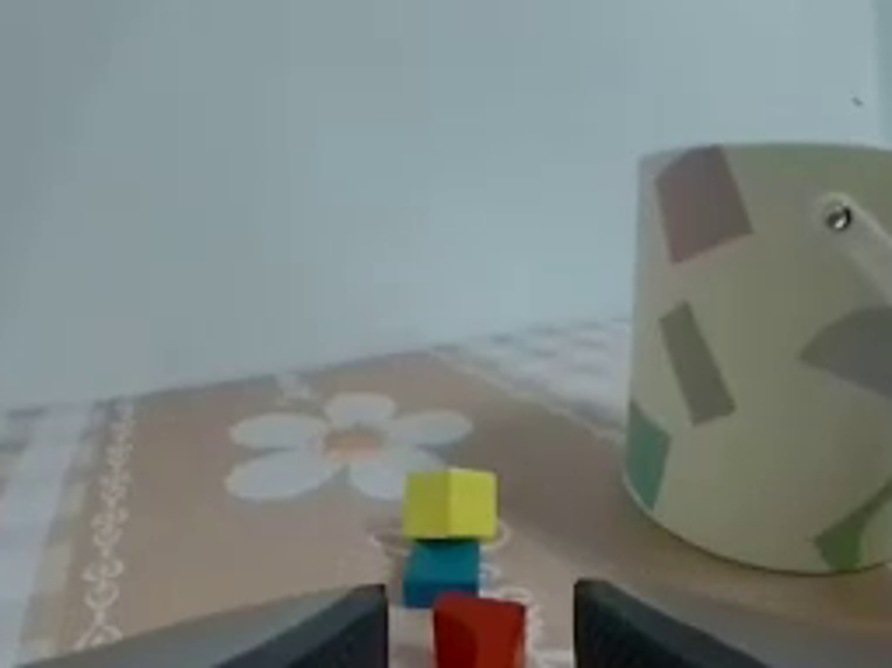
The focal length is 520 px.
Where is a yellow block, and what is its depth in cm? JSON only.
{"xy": [452, 501], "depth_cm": 21.8}
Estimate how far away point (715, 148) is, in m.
0.203
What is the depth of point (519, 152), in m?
0.666
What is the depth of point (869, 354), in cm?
18.3
